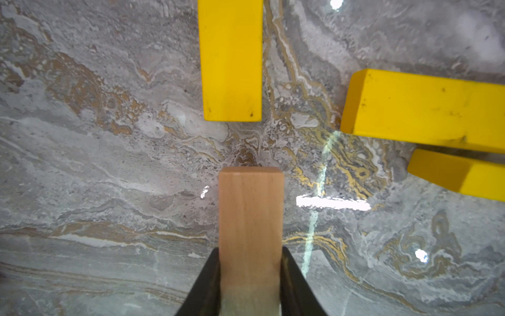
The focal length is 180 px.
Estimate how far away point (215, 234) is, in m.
0.12
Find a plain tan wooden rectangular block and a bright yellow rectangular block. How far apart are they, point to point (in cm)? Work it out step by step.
Plain tan wooden rectangular block: at (251, 187), depth ≈ 7.7 cm
Bright yellow rectangular block: at (428, 110), depth ≈ 8.4 cm
Difference in the image plane ≈ 9.1 cm
Depth difference = 8.4 - 7.7 = 0.7 cm
Distance = √(difference in the image plane² + depth difference²) = √(9.1² + 0.7²) = 9.1 cm
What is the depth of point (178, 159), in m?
0.11
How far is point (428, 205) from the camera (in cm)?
11.1
